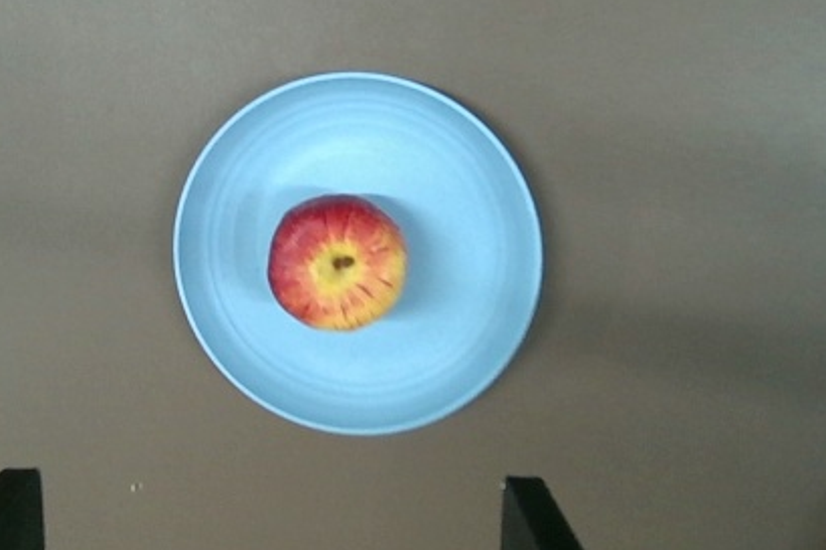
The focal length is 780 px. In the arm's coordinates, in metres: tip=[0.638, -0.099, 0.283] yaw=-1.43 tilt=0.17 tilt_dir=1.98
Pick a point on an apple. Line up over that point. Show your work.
Apple: pixel (337, 262)
Going straight down, the gripper lands at: (374, 294)
Gap right in the image ~ -0.018 m
Gap up in the image ~ 0.016 m
Image right, in the arm's axes = (cos(yaw), sin(yaw)) = (cos(-1.43), sin(-1.43)) = (0.140, -0.990)
Image up, in the arm's axes = (-sin(yaw), cos(yaw)) = (0.990, 0.140)
Move = gap right * image right + gap up * image up = -0.018 * (0.140, -0.990) + 0.016 * (0.990, 0.140) = (0.013, 0.020) m
Goal = tip + move = (0.638, -0.099) + (0.013, 0.020) = (0.651, -0.079) m
Length of the move = sqrt(0.013**2 + 0.020**2) = 0.024 m
Lined up already (within 0.02 m)? 0.024 >= 0.02, so no
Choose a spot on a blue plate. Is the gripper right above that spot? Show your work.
Blue plate: pixel (381, 138)
Going straight down, the gripper lands at: (374, 294)
Gap right in the image ~ -0.001 m
Gap up in the image ~ 0.075 m
Image right, in the arm's axes = (cos(yaw), sin(yaw)) = (cos(-1.43), sin(-1.43)) = (0.140, -0.990)
Image up, in the arm's axes = (-sin(yaw), cos(yaw)) = (0.990, 0.140)
Move = gap right * image right + gap up * image up = -0.001 * (0.140, -0.990) + 0.075 * (0.990, 0.140) = (0.074, 0.011) m
Goal = tip + move = (0.638, -0.099) + (0.074, 0.011) = (0.712, -0.088) m
Length of the move = sqrt(0.074**2 + 0.011**2) = 0.075 m
Lined up (within 0.02 m)? 0.075 >= 0.02, so no
